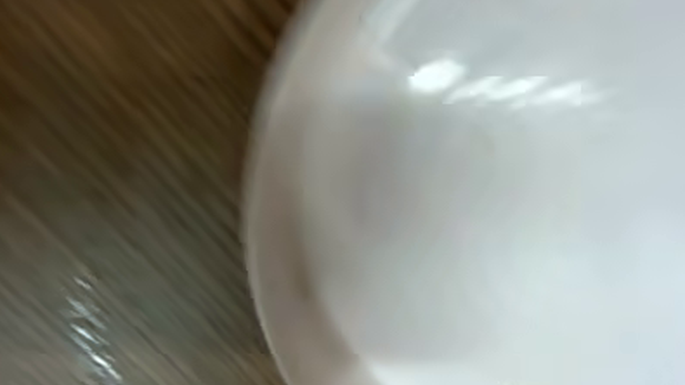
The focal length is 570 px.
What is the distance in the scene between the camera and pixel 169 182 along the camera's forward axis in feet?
0.49

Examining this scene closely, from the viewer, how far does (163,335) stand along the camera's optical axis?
15.8cm

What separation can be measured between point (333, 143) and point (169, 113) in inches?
1.66

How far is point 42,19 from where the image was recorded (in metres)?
0.14

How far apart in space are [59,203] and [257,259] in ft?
0.17

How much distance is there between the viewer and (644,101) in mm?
150

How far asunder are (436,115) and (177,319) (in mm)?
90

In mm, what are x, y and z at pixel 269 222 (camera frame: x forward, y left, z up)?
(151, 19, -8)

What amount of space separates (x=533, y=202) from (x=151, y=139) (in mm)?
103

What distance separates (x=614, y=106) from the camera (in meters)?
0.15

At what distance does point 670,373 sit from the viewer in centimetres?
16.8

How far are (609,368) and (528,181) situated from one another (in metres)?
0.07

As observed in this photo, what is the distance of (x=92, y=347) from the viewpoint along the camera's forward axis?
0.519 feet

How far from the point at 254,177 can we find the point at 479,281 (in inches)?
2.74

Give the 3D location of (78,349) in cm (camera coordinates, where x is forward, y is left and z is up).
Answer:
(15.8, 7.4, -4.4)

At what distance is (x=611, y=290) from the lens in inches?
6.36

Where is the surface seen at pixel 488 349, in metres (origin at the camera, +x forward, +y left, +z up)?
(0.164, -0.043, -0.047)

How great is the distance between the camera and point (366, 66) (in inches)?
5.68
